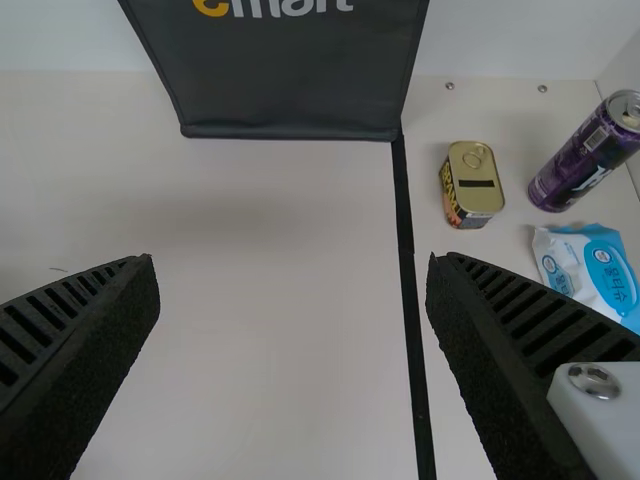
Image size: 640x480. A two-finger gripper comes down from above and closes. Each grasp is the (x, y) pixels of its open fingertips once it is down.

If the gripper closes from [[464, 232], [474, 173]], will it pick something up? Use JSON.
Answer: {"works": false, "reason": "finger_hits_object"}

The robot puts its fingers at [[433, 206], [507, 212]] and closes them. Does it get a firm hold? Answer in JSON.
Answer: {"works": true}

